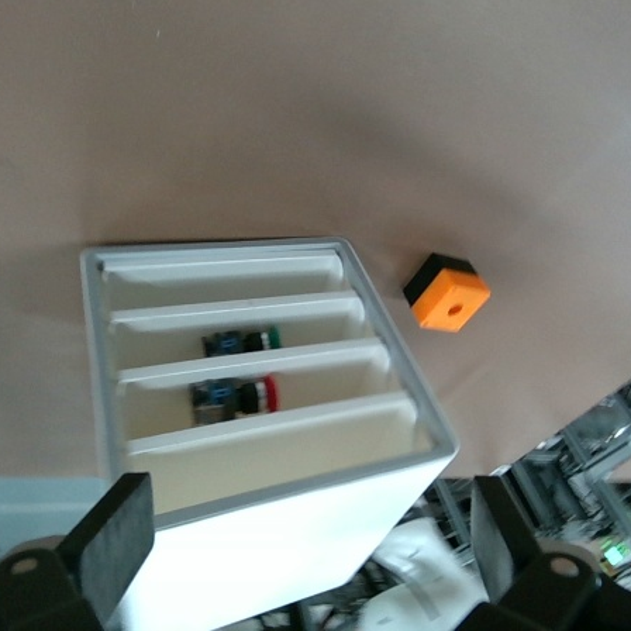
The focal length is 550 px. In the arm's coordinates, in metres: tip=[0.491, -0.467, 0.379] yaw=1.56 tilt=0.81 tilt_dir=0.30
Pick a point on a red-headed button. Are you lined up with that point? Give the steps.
Red-headed button: at (255, 396)
Where the gripper would land if it went straight down: (169, 14)
Offset right in the picture ≈ -0.011 m (measured in the arm's xy plane; from this camera angle, the point appears right of the landing spot)
Offset up in the picture ≈ -0.276 m
Picture right, in the arm's axes = (cos(yaw), sin(yaw)) = (cos(1.56), sin(1.56)) = (0.011, 1.000)
Picture up, in the arm's axes = (-sin(yaw), cos(yaw)) = (-1.000, 0.011)
Move = offset right × picture right + offset up × picture up = -0.011 × (0.011, 1.000) + (-0.276) × (-1.000, 0.011) = (0.276, -0.014) m
New position = tip + move = (0.491, -0.467) + (0.276, -0.014) = (0.767, -0.481) m
Length of the move = √(0.276² + (-0.014)²) = 0.276 m
Lined up (within 0.02 m)? 0.276 ≥ 0.02, so no
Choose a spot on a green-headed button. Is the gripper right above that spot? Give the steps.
Green-headed button: at (261, 337)
Where the gripper would land if it went straight down: (169, 14)
Offset right in the picture ≈ 0.010 m
Offset up in the picture ≈ -0.287 m
Picture right, in the arm's axes = (cos(yaw), sin(yaw)) = (cos(1.56), sin(1.56)) = (0.011, 1.000)
Picture up, in the arm's axes = (-sin(yaw), cos(yaw)) = (-1.000, 0.011)
Move = offset right × picture right + offset up × picture up = 0.010 × (0.011, 1.000) + (-0.287) × (-1.000, 0.011) = (0.287, 0.007) m
New position = tip + move = (0.491, -0.467) + (0.287, 0.007) = (0.778, -0.460) m
Length of the move = √(0.287² + 0.007²) = 0.287 m
Lined up (within 0.02 m)? 0.287 ≥ 0.02, so no
